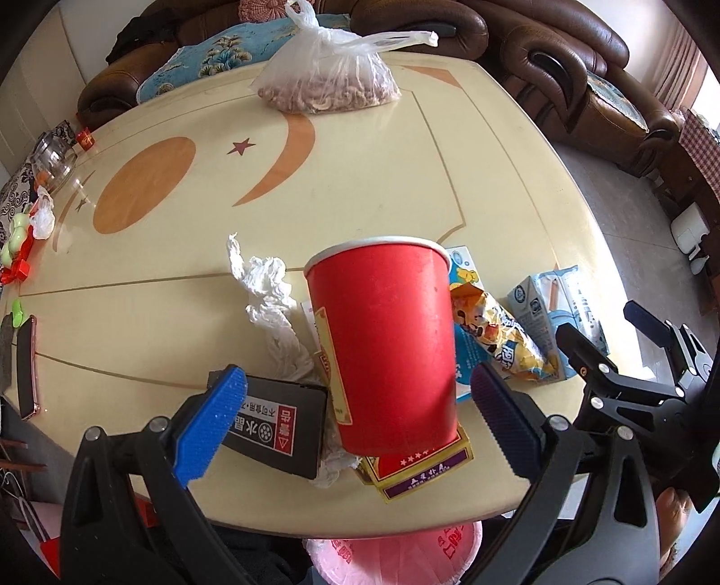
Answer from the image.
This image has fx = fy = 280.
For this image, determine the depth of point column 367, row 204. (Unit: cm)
roughly 25.4 cm
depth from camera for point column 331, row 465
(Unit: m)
roughly 0.135 m
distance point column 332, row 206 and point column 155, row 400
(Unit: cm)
roughly 24.3 cm
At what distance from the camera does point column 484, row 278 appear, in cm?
roughly 22.2 cm
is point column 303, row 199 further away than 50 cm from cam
nope
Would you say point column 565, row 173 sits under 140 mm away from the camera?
nope
